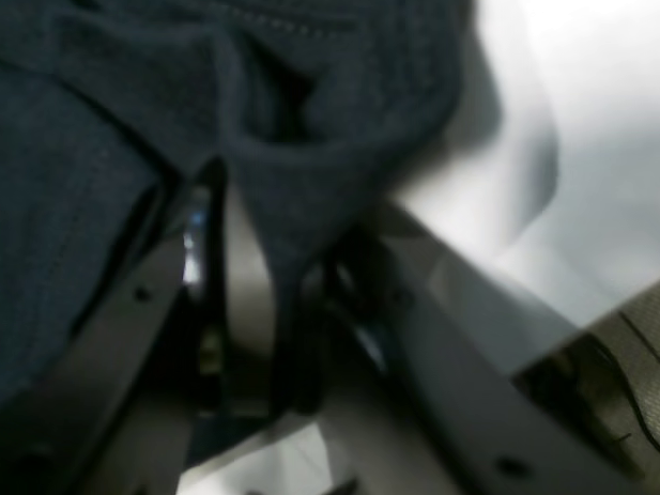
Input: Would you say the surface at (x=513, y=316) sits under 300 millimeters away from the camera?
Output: yes
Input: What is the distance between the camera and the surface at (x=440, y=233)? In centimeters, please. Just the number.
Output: 11.6
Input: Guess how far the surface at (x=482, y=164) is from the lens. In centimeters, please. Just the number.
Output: 11.2
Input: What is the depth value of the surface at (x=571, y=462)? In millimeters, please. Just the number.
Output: 61
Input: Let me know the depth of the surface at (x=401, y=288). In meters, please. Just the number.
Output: 0.087
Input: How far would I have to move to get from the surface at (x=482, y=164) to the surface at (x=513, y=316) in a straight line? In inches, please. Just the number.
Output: 1.2
